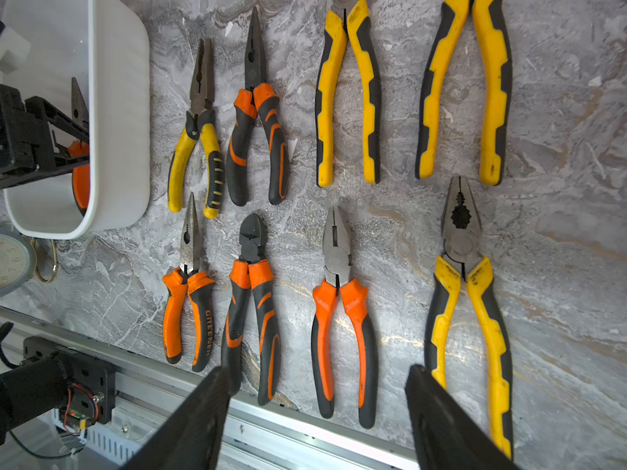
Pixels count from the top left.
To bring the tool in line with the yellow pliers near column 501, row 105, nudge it right.
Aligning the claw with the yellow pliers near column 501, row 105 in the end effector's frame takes 11.1 cm right and 8.1 cm up.
